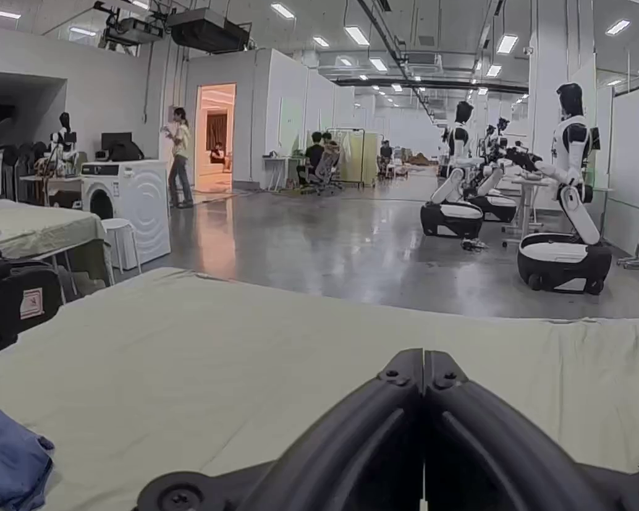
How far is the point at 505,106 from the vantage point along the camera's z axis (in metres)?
6.642

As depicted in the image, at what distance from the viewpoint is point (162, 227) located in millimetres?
3069

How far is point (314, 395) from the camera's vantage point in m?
0.709

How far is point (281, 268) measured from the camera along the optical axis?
297.9 centimetres

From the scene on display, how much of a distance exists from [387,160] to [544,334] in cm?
692.3

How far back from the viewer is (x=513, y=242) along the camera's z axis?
136.27 inches

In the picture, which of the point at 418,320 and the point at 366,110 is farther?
the point at 366,110

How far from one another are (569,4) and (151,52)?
8757mm

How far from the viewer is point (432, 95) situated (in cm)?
711.6

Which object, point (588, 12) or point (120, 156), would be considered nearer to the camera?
point (120, 156)

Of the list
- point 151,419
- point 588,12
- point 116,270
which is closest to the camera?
point 151,419

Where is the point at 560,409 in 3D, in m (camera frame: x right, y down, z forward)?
(0.454, 0.334, 0.554)

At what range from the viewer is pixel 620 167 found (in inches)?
107.03

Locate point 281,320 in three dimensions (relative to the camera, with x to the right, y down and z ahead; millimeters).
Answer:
(-116, 190, 1043)

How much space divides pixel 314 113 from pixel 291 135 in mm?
751

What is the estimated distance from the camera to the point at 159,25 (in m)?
6.209

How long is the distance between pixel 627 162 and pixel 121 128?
887.2cm

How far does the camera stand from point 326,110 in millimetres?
7941

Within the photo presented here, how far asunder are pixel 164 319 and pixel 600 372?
1192mm

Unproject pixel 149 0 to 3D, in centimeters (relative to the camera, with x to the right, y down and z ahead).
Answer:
(-402.6, -496.9, 571.1)

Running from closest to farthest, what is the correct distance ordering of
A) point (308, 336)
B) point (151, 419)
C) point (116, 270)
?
1. point (151, 419)
2. point (308, 336)
3. point (116, 270)

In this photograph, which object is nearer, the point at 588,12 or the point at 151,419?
the point at 151,419

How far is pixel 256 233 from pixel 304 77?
5.566m
